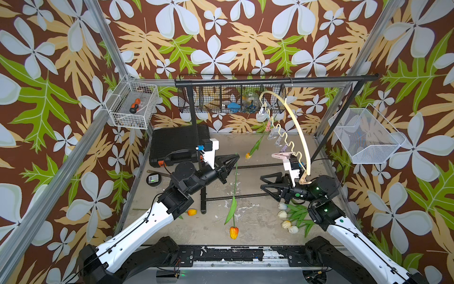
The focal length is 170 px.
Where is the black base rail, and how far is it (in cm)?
(156, 256), 58.5 cm
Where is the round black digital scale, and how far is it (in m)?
(155, 179), 0.976 m
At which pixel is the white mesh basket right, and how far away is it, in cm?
(367, 137), 82.6 cm
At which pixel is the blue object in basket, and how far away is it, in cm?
(233, 106), 96.5 cm
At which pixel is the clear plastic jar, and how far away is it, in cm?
(251, 103), 98.9 cm
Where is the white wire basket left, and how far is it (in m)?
(132, 104), 0.815 m
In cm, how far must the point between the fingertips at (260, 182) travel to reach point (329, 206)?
22.9
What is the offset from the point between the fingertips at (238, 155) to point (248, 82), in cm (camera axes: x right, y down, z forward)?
2.4, -21.9, -8.9
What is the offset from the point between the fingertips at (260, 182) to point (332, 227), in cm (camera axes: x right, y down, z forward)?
19.4, 11.5, -9.9
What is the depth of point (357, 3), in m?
0.707
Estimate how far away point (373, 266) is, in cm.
43.9
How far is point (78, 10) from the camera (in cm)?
64.8
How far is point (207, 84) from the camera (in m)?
0.507
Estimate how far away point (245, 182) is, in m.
0.997
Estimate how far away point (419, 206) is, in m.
0.589
